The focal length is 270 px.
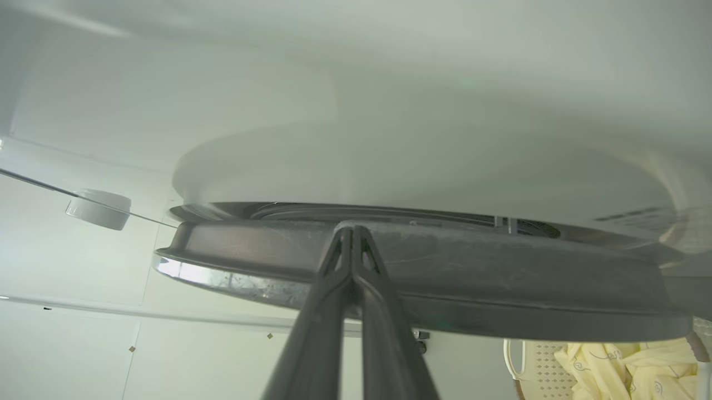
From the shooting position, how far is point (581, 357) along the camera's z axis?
0.42 m

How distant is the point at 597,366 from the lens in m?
0.41

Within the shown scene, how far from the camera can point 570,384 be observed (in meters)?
0.45

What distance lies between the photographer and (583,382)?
0.41 metres
